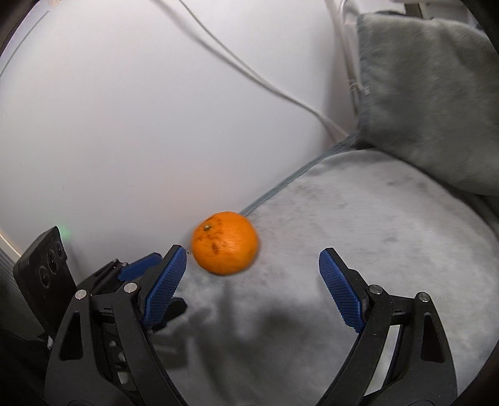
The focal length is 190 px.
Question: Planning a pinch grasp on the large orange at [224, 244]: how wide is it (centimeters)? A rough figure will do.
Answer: It measures about 7 cm.

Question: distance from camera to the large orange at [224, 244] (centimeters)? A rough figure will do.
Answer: Roughly 18 cm from the viewpoint.

